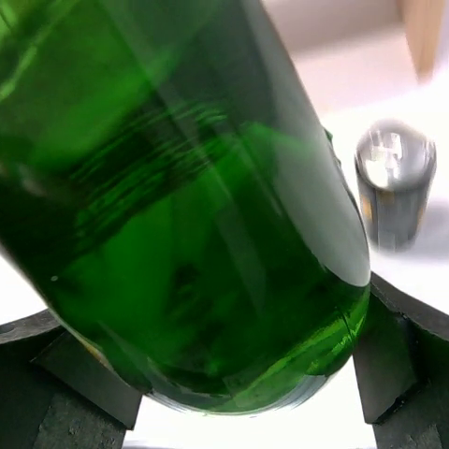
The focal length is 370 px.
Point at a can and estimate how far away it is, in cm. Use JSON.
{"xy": [396, 158], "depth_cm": 26.1}
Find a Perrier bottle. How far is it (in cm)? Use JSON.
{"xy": [149, 167], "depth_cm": 5.7}
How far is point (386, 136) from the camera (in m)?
0.270
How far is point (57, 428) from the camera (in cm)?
7.7
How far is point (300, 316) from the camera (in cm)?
7.6
